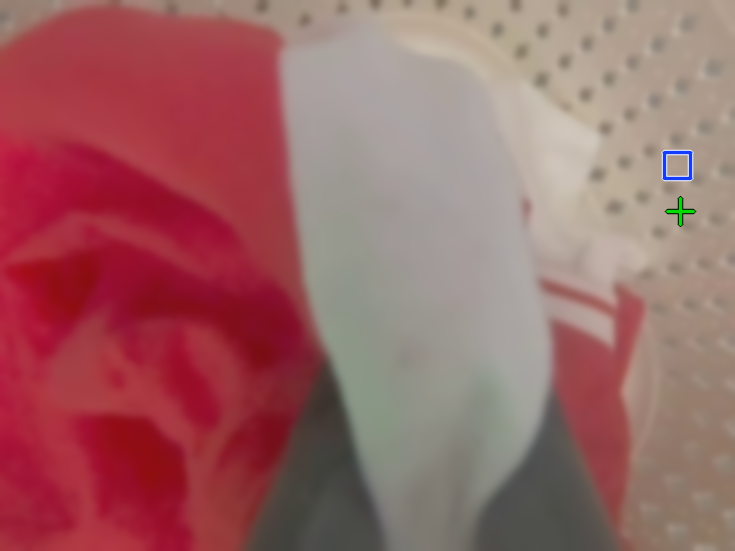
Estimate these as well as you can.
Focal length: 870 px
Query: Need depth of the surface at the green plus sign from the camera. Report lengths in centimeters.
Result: 27.5
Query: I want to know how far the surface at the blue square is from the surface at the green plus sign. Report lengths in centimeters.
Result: 1.7
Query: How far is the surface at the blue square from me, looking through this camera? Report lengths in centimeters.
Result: 26.6
